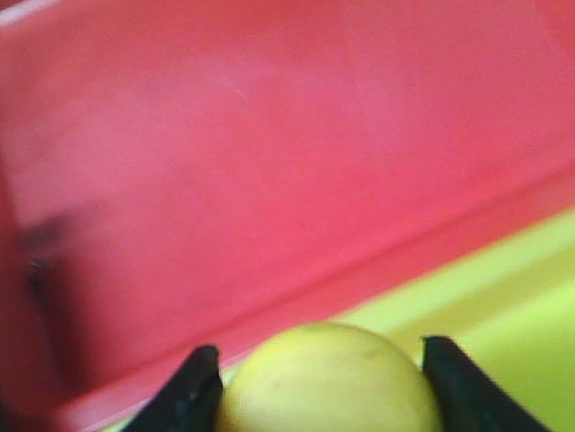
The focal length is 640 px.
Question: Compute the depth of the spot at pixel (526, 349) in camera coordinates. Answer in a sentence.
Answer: The camera is 24.9 centimetres from the spot at pixel (526, 349).

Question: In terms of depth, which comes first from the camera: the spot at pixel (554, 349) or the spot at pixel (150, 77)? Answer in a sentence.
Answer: The spot at pixel (554, 349) sits closer.

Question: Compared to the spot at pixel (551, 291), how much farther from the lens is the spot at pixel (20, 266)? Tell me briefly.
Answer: 4.0 centimetres, approximately.

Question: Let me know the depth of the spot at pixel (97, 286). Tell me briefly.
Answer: 29.2 centimetres from the camera.

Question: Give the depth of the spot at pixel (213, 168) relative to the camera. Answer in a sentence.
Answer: It's about 30.5 centimetres away.

